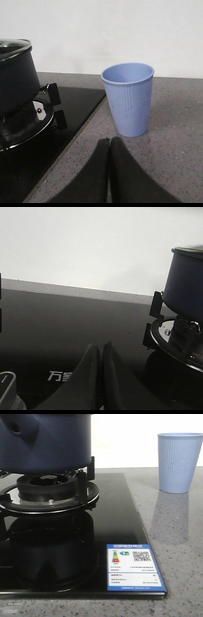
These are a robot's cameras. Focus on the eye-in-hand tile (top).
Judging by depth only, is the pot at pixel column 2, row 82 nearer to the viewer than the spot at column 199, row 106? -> yep
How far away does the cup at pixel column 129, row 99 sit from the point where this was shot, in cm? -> The distance between the lens and the cup at pixel column 129, row 99 is 29.3 centimeters.
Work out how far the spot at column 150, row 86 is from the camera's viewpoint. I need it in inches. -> The z-distance from the camera to the spot at column 150, row 86 is 11.7 inches.
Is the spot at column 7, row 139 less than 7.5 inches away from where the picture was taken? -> nope
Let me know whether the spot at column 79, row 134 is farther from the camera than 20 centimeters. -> yep
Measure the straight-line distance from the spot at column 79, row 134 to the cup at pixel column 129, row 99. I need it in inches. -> Going straight from the spot at column 79, row 134 to the cup at pixel column 129, row 99 covers 5.1 inches.
